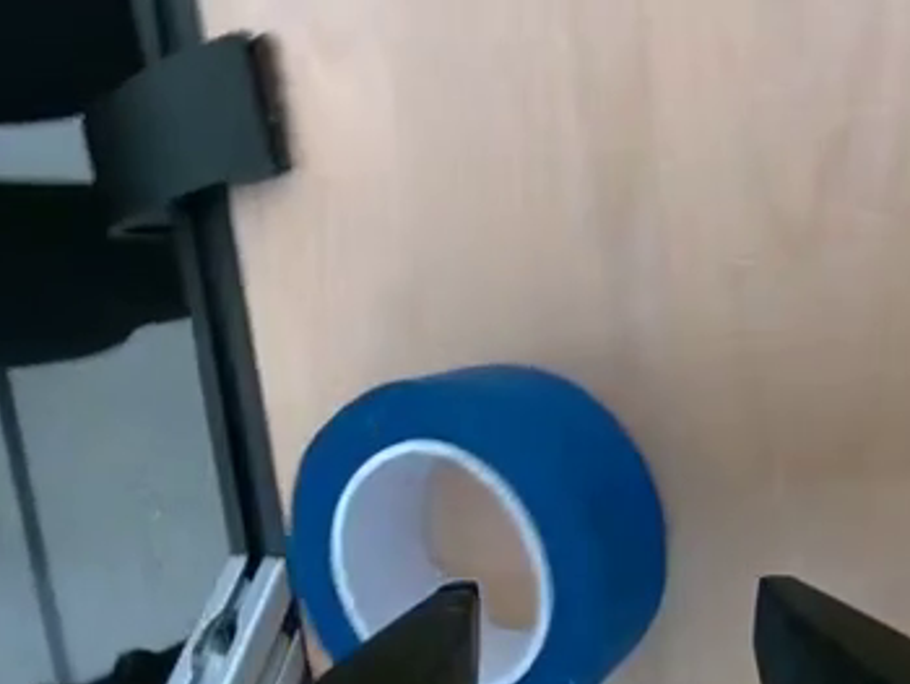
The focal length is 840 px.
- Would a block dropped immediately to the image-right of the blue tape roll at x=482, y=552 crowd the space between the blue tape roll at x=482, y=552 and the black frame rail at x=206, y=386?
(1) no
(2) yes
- 1
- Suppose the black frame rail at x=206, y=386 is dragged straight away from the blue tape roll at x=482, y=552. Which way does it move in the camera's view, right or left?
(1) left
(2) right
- 1
